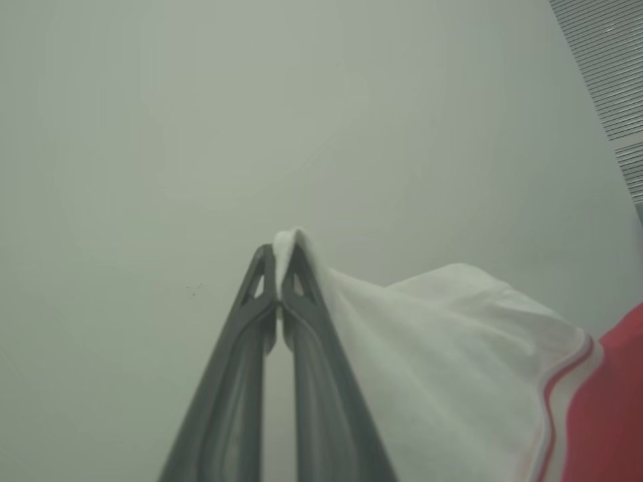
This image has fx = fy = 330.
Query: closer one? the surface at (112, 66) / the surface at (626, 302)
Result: The surface at (112, 66) is closer to the camera.
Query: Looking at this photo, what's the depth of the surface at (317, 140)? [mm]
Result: Depth: 613 mm.
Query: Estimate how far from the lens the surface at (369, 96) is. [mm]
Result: The surface at (369, 96) sits about 675 mm away.
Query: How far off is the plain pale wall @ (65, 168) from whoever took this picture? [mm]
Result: About 452 mm from the camera.
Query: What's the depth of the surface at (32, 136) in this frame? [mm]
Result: Around 447 mm.
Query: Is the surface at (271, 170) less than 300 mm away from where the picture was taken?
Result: No.
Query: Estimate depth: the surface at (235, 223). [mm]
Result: I'd estimate 527 mm.
